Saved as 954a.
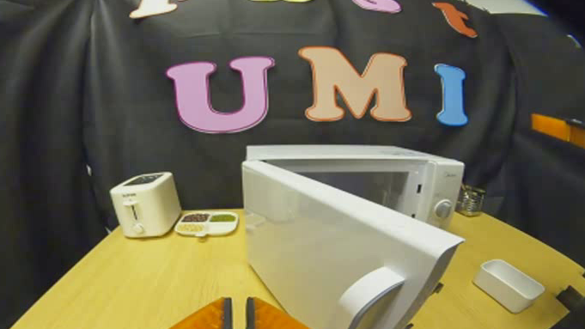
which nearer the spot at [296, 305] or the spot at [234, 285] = spot at [296, 305]
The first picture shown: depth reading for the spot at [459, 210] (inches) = 29.8
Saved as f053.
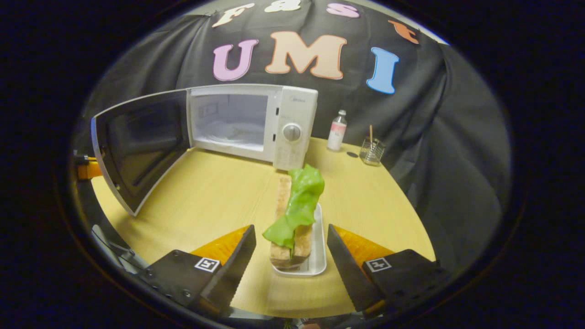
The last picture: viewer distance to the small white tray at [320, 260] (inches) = 7.6
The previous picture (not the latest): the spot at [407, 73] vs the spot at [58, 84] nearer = spot at [58, 84]
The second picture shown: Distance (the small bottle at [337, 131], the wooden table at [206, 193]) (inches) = 21.3
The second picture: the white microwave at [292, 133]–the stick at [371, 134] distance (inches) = 17.1
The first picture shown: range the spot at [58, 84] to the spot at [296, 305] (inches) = 32.9
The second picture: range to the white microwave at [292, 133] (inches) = 13.8
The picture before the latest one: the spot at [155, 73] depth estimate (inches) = 27.5
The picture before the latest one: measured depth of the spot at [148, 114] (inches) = 28.3
